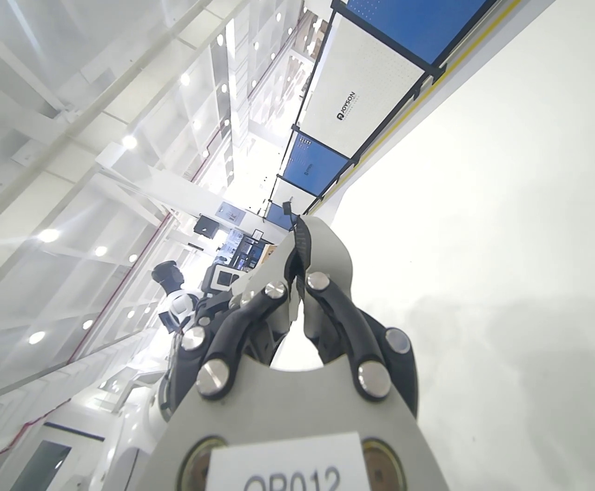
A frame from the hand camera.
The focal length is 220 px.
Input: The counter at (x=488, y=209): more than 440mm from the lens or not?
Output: Nope
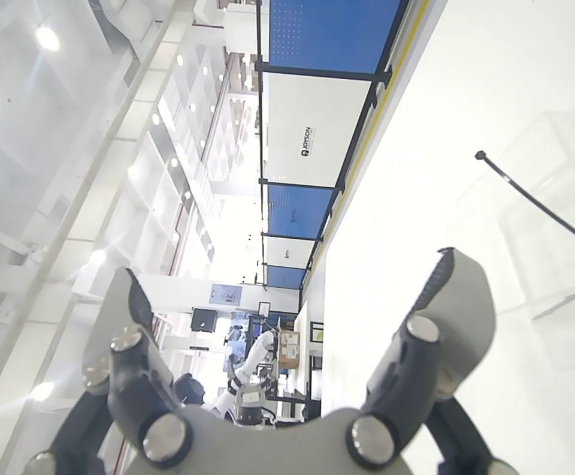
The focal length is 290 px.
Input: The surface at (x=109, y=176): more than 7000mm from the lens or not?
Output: Nope
